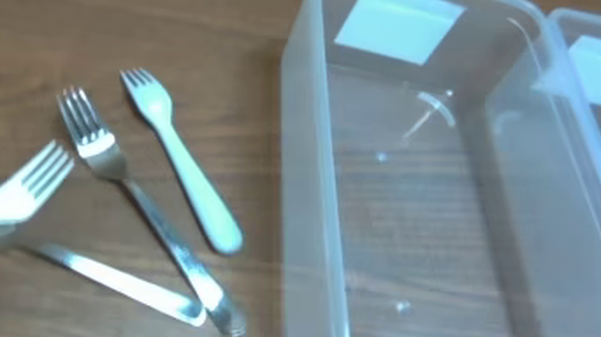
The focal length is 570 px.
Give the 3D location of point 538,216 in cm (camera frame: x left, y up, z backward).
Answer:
(-16.8, -3.4, -44.2)

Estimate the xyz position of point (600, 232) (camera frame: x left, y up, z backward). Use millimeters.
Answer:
(-178, -38, -377)

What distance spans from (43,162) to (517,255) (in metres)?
0.347

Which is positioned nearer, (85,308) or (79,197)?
(85,308)

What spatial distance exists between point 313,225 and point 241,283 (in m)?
0.074

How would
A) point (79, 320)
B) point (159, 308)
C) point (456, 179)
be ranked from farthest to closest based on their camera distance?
point (456, 179) > point (159, 308) > point (79, 320)

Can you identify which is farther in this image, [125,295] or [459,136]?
[459,136]

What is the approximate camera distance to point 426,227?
439mm

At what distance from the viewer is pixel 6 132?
350 millimetres

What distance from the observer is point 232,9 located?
49.3cm

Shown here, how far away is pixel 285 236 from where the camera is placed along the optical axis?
383 mm

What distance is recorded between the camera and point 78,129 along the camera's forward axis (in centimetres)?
36.5

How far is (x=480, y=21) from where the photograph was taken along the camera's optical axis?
1.521ft

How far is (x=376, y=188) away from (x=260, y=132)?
0.096 metres

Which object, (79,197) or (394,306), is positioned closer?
(79,197)

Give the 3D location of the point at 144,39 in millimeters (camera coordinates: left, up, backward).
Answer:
(123, 102, -438)

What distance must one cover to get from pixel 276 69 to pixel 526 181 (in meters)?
0.209

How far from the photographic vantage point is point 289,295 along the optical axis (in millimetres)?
362

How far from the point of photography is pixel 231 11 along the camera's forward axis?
0.491 m

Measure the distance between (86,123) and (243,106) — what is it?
0.122 metres

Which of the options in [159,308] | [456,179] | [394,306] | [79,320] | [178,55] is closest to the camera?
[79,320]

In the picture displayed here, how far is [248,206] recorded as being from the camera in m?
0.391

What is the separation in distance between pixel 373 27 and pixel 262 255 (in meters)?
0.205
